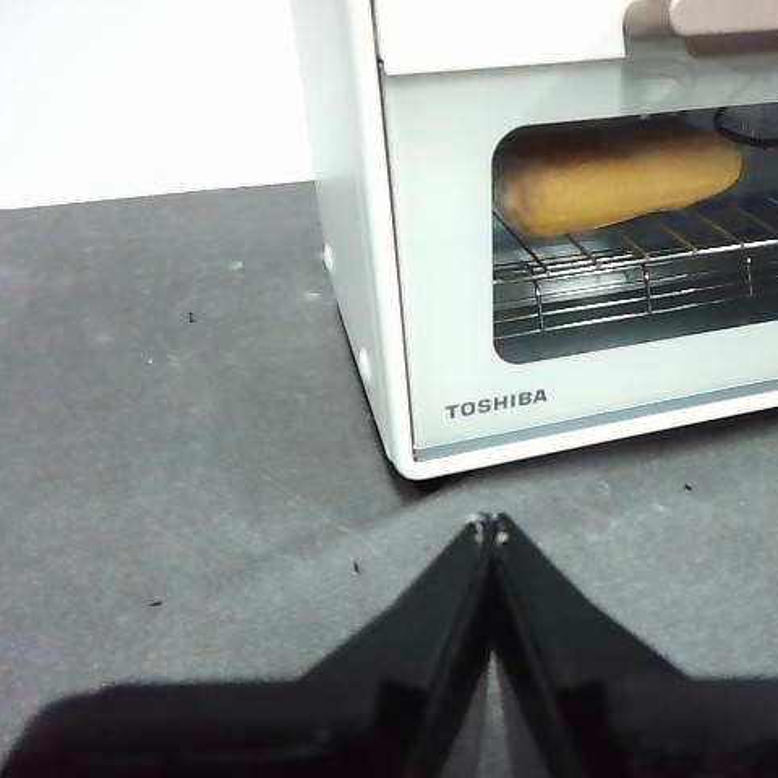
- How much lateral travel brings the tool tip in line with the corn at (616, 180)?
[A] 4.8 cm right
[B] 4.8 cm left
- A
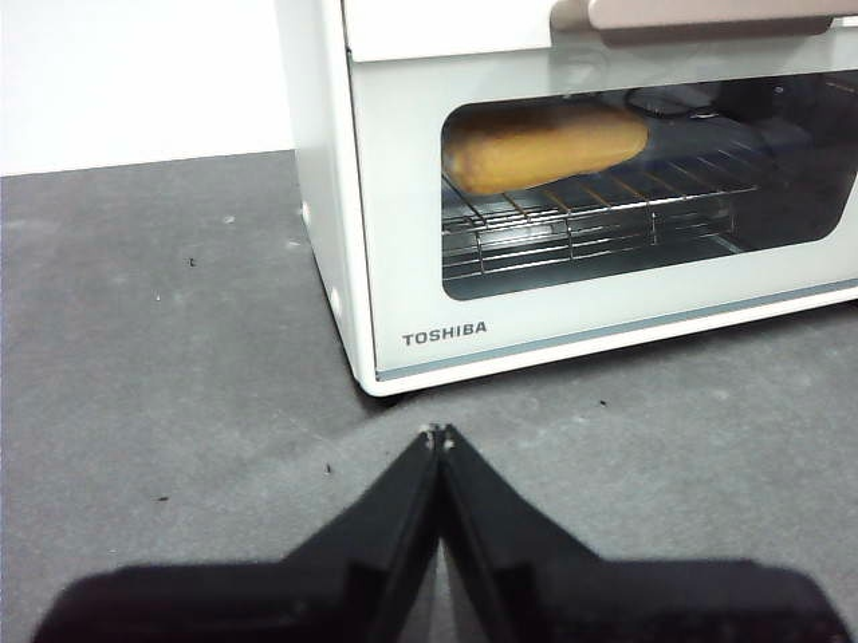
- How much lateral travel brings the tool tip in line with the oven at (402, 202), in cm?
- 1.6 cm left
